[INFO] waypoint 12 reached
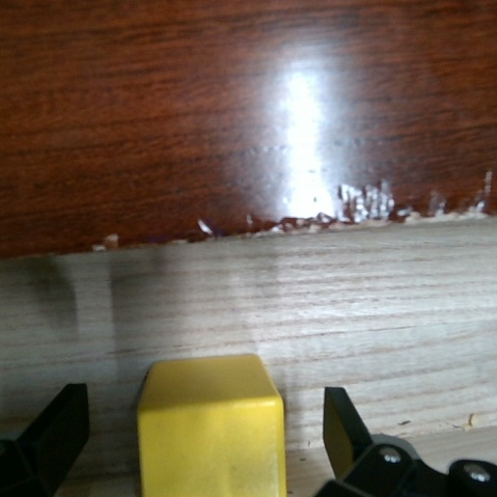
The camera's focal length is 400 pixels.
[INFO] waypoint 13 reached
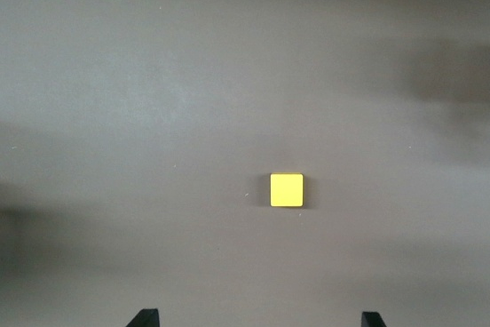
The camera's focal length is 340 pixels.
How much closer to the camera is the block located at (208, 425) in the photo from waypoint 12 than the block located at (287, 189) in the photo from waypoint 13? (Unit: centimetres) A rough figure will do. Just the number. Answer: 41
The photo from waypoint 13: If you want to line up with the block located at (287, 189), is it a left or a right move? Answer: right
